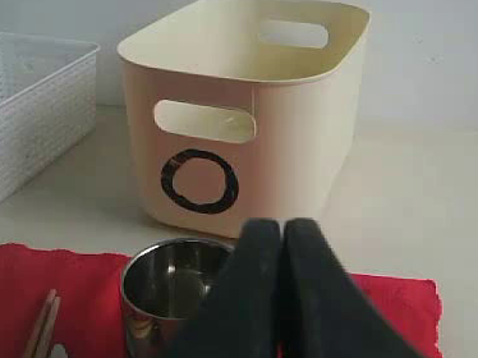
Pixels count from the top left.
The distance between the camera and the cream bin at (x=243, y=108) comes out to 44.6 centimetres.
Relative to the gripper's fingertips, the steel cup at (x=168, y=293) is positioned 6.2 centimetres left, 16.2 centimetres down and 19.8 centimetres forward.
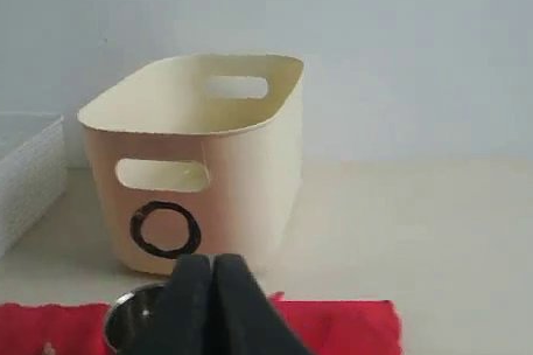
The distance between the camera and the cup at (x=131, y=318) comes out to 35.4 centimetres.
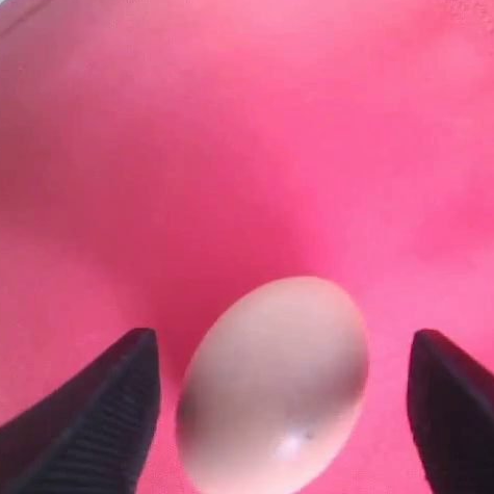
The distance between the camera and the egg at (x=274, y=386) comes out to 11.0 centimetres.
